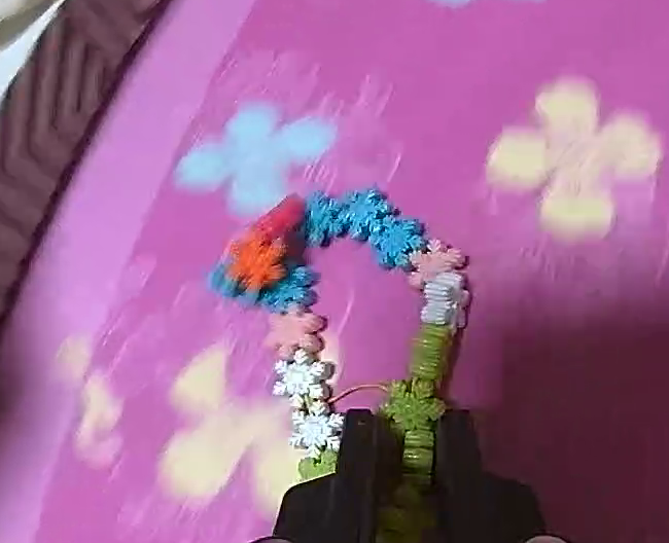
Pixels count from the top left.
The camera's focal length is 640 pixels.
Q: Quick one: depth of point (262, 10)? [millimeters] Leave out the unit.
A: 195
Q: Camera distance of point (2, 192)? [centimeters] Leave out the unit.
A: 16.8
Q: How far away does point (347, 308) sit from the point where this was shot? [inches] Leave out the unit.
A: 5.8
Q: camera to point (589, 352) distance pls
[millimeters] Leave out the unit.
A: 125
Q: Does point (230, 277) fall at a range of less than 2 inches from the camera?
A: no
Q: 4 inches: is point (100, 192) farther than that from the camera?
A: yes
